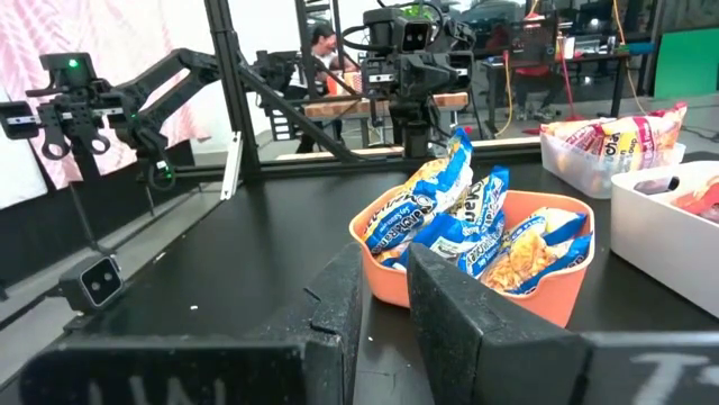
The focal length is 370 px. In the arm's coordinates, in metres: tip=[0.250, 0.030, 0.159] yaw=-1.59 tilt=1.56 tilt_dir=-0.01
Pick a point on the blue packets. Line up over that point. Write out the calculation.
Blue packets: at (466, 219)
Going straight down, the gripper lands: below the picture
Offset right in the picture ≈ 0.075 m
Offset up in the picture ≈ 0.191 m
Picture right, in the arm's axes = (cos(yaw), sin(yaw)) = (cos(-1.59), sin(-1.59)) = (-0.019, -1.000)
Picture up, in the arm's axes = (-sin(yaw), cos(yaw)) = (1.000, -0.019)
Move = offset right * picture right + offset up * picture up = 0.075 * (-0.019, -1.000) + 0.191 * (1.000, -0.019) = (0.190, -0.079) m
Target = tip + move = (0.250, 0.030) + (0.190, -0.079) = (0.440, -0.049) m
Length of the move = sqrt(0.190^2 + (-0.079)^2) = 0.206 m
Lined up before moving (within 0.02 m)? 0.206 >= 0.02, so no
